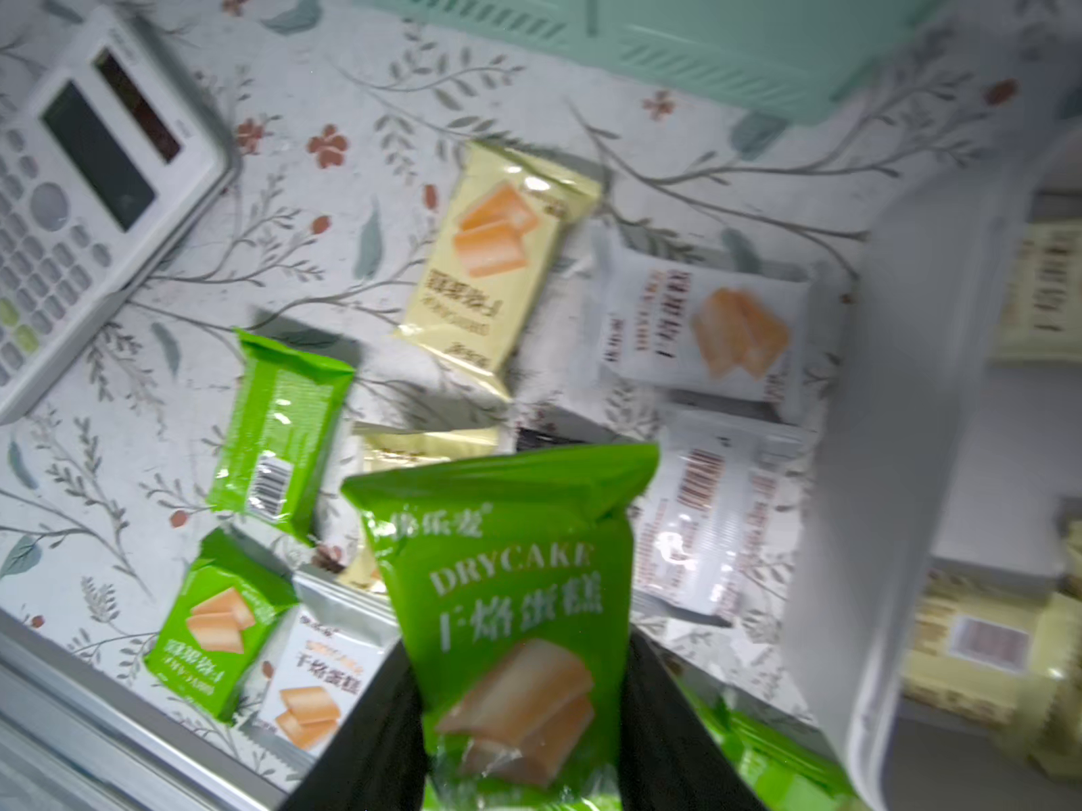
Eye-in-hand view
> I'd like to know the width of the bright green cookie packet seen at (233,598). I need it in m.
0.04
> How long is the bright green cookie packet seen at (233,598) physically? I need it in m.
0.07
> How far back from the lens is the bright green cookie packet seen at (233,598)? I need it in m.
0.20
